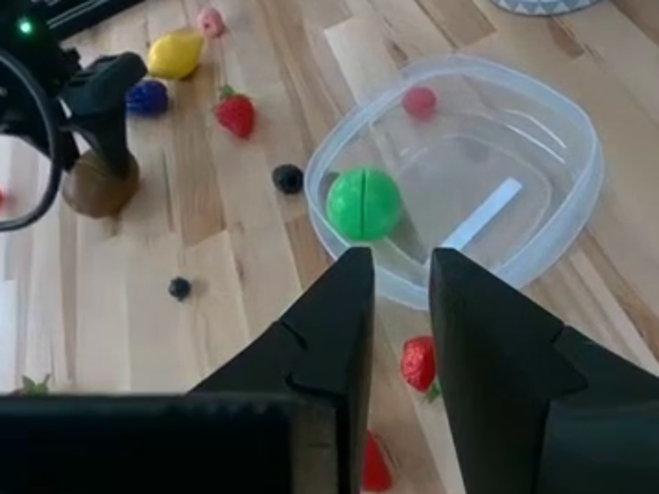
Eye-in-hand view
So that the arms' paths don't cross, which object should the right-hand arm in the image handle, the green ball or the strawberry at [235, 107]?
the green ball
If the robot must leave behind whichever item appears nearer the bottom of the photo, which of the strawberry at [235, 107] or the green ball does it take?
the strawberry
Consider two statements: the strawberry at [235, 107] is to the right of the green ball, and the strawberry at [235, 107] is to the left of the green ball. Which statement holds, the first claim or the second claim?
the second claim
